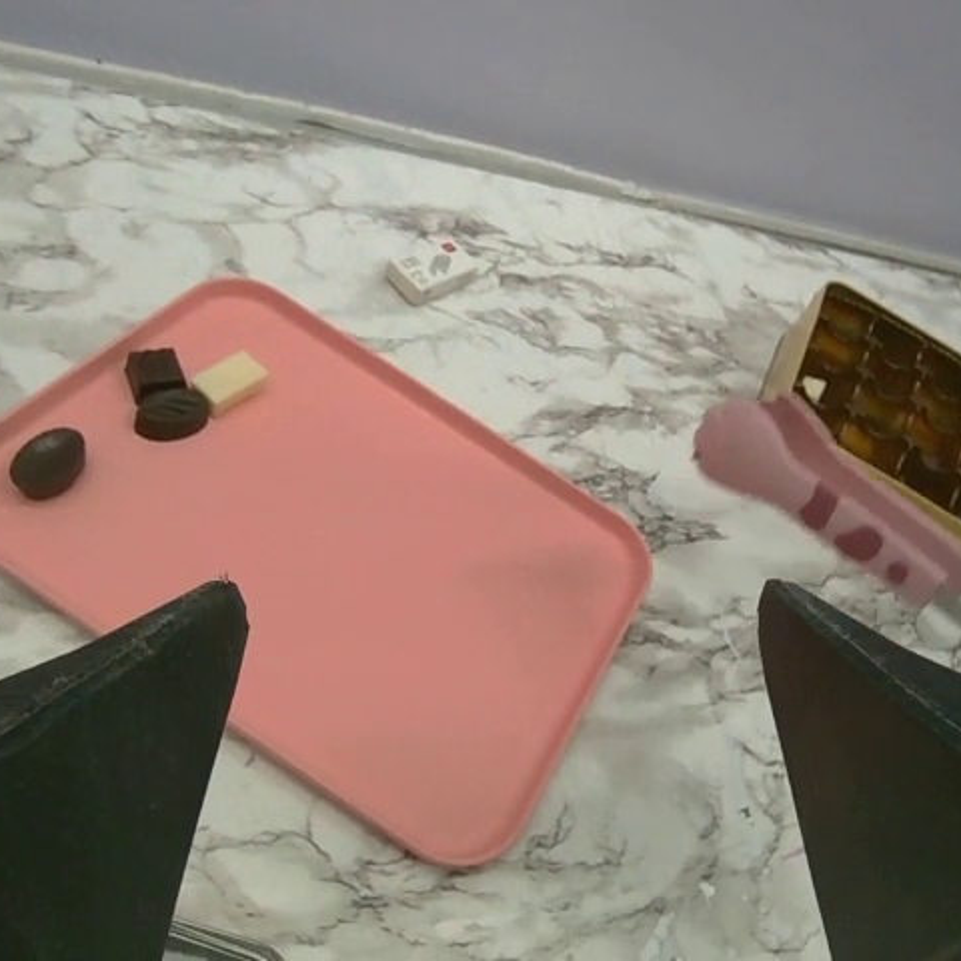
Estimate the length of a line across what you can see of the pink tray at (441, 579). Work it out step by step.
Physical size ≈ 31.0 cm
Edges: (63, 377), (575, 724)
Apparent size = √((575 - 63)² + (724 - 377)²) = 619 px
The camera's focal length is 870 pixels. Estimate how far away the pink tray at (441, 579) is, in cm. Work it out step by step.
Distance from the camera = focal length × physical size / apparent size = 870 × 31.0 / 619 = 43.6 cm
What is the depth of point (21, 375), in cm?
43.4
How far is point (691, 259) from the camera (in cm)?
70.4
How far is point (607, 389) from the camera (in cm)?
57.9
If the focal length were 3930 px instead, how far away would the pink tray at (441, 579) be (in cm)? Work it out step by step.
Distance from the camera = focal length × physical size / apparent size = 3930 × 31.0 / 619 = 196.8 cm
